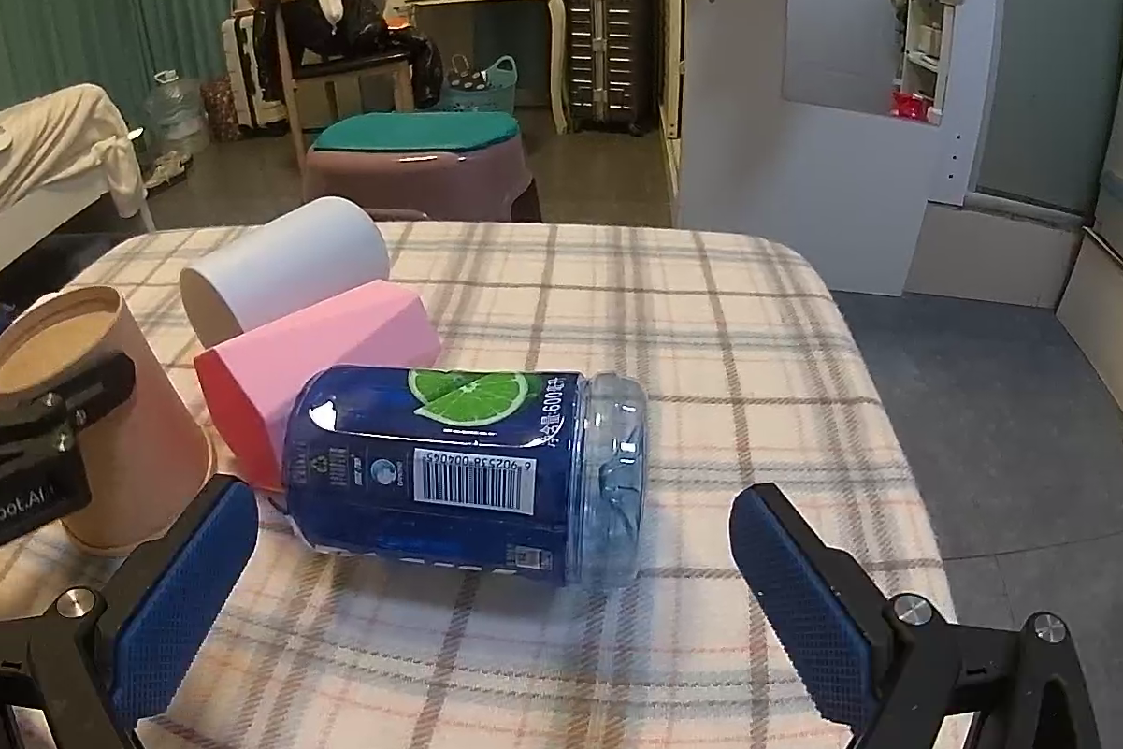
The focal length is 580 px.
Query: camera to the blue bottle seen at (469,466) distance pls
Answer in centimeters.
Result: 15.2
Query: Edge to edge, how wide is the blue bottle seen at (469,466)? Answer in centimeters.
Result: 5.9
